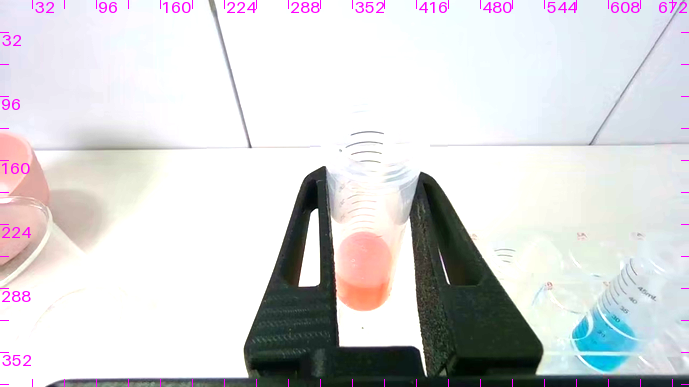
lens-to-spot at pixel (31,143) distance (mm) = 413
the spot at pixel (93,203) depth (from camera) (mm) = 362
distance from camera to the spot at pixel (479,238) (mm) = 319
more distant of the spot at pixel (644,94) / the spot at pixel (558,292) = spot at pixel (644,94)
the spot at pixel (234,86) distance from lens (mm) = 355
